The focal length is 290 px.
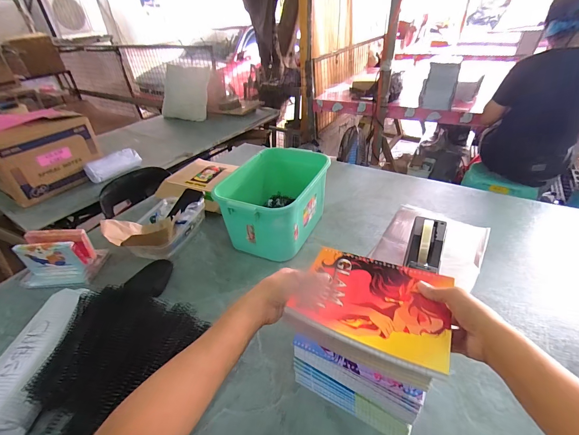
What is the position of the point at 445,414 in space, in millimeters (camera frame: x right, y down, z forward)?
(258, 326, 474)

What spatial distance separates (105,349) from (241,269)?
334 millimetres

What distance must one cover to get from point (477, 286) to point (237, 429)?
59.9 cm

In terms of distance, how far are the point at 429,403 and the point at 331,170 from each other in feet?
3.00

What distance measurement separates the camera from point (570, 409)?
0.726ft

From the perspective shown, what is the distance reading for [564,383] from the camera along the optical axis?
0.23 meters

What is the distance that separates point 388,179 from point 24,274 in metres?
1.27

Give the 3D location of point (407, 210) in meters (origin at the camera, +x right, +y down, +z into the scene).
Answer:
(0.387, -0.023, 0.939)

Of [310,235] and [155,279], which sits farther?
[310,235]

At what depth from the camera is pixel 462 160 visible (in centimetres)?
211.1

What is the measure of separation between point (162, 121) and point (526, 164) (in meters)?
2.58

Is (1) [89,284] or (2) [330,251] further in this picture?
(1) [89,284]

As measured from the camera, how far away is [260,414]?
19.53 inches

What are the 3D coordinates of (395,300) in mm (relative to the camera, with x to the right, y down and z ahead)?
(146, 114, 392)

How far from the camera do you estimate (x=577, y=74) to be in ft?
3.99

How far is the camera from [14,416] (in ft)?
1.55

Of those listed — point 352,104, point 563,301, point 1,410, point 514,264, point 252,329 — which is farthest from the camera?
point 352,104

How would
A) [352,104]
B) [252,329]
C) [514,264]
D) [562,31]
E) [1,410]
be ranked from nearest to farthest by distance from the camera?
[252,329] → [1,410] → [514,264] → [562,31] → [352,104]

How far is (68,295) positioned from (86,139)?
1371mm

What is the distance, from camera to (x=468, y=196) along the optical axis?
0.99 m

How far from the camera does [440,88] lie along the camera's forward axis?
70.09 inches

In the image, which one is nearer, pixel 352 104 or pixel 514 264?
pixel 514 264

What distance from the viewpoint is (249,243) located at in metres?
0.79
